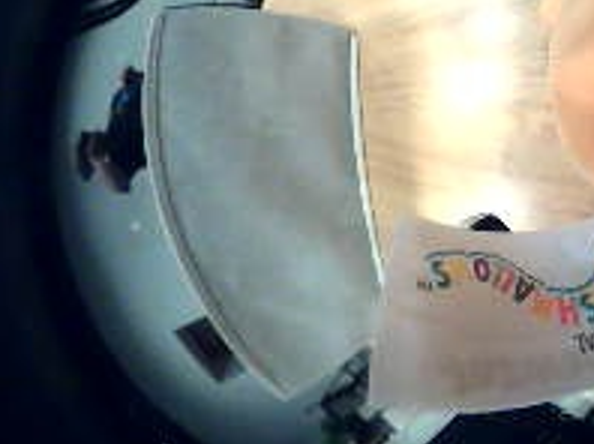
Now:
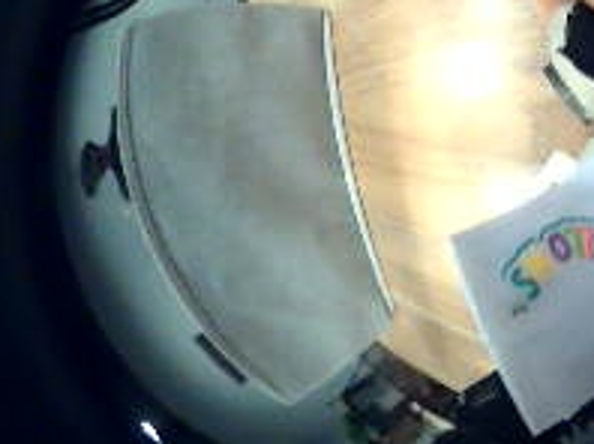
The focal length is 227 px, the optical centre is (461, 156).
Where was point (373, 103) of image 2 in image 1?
[395, 123]
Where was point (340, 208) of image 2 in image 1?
[355, 212]
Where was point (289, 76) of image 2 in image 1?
[317, 88]
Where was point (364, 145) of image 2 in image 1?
[381, 156]
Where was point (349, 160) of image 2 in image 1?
[365, 174]
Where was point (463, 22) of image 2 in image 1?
[483, 59]
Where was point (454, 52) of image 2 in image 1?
[474, 84]
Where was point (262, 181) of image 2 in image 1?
[286, 183]
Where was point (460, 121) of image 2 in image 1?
[475, 142]
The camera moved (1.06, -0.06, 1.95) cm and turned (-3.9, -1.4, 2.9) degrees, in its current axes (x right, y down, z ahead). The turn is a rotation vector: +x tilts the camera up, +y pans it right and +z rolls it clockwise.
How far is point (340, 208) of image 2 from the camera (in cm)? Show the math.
In image 1: (355, 212)
Lens distortion: too large to triangulate
Depth by eye ≈ 16.2 cm
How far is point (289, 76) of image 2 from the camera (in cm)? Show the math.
In image 1: (317, 88)
Lens distortion: too large to triangulate
Depth by eye ≈ 12.1 cm
